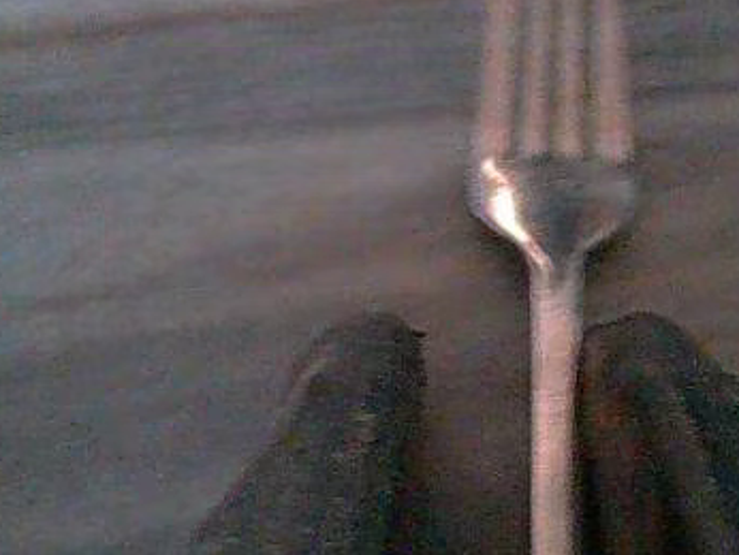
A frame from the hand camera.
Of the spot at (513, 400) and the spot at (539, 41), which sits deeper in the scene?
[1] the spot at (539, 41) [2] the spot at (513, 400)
1

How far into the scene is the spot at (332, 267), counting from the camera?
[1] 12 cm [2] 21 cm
1

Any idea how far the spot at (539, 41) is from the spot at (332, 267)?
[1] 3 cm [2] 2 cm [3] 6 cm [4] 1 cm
3

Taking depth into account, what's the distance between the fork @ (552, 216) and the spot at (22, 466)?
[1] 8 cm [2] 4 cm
1

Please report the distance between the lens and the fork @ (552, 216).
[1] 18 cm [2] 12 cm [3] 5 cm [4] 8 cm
2

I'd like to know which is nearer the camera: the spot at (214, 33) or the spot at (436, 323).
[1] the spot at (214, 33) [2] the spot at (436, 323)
2

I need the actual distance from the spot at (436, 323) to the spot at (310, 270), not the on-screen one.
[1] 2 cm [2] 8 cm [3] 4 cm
1

